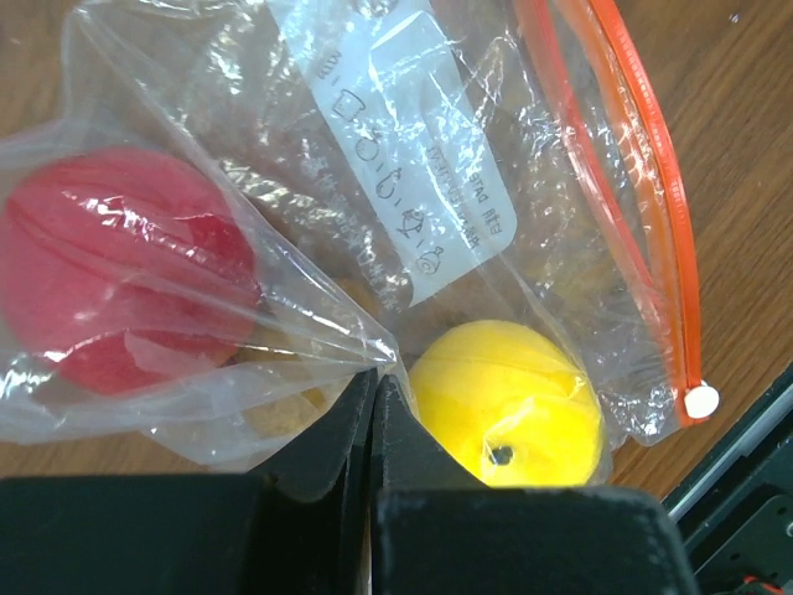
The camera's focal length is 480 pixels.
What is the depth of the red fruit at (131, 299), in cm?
15.5
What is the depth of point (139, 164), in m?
0.151
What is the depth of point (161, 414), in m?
0.200
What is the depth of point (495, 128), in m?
0.189
